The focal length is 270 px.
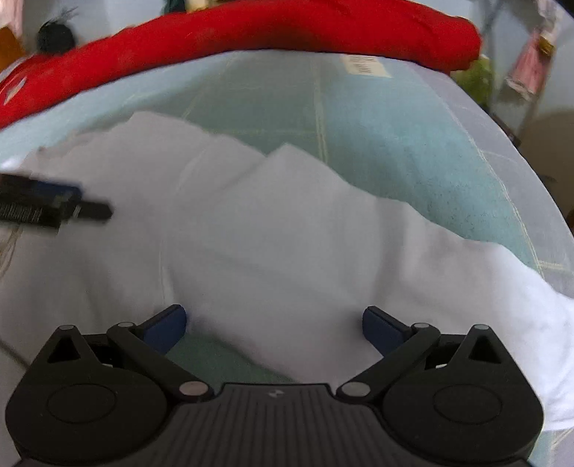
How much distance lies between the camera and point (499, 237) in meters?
0.171

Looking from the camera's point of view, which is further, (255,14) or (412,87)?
(255,14)

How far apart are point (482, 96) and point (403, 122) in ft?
5.615

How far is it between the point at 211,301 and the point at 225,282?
13mm

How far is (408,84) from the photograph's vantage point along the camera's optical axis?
35.7 cm

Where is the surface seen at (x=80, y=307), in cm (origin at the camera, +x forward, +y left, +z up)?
(13.5, 13.1, -4.6)

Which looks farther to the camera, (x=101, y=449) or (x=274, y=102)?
(x=274, y=102)

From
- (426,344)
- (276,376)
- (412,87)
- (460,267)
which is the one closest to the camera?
(426,344)

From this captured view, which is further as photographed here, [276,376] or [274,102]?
[274,102]

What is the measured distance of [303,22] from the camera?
1.371 feet

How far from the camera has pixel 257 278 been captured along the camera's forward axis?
15.1cm

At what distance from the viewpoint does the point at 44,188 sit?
0.438ft

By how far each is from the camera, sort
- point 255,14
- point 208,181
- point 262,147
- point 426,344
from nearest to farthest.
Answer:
point 426,344 → point 208,181 → point 262,147 → point 255,14

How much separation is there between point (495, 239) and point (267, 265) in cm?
17.6

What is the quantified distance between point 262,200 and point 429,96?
330 mm

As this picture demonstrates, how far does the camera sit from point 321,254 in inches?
6.27

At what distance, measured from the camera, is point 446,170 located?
8.60 inches

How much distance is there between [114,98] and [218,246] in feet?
1.366

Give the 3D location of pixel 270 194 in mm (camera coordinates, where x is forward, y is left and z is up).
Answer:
(185, 11, 26)

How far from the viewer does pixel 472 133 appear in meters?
0.272

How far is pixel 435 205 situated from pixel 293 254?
0.119 m

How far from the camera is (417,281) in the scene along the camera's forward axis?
14.8cm

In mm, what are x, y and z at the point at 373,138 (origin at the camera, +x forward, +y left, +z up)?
(244, -82, 91)
